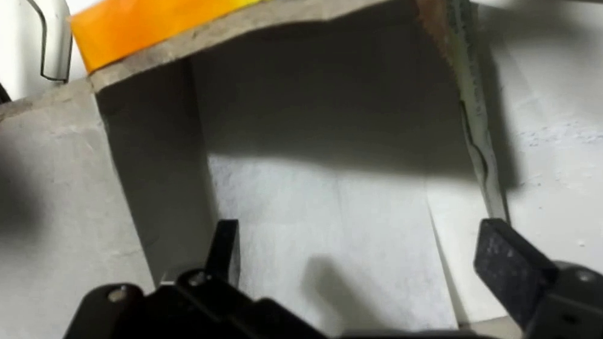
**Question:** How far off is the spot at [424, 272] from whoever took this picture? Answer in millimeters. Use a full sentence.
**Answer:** The camera is separated from the spot at [424, 272] by 217 millimeters.

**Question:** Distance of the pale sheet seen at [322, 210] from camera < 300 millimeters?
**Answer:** yes

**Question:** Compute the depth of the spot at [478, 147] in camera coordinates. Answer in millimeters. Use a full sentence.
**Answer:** The camera is separated from the spot at [478, 147] by 196 millimeters.

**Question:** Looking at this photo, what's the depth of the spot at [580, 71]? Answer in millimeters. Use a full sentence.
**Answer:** The distance from the camera to the spot at [580, 71] comes out to 209 millimeters.

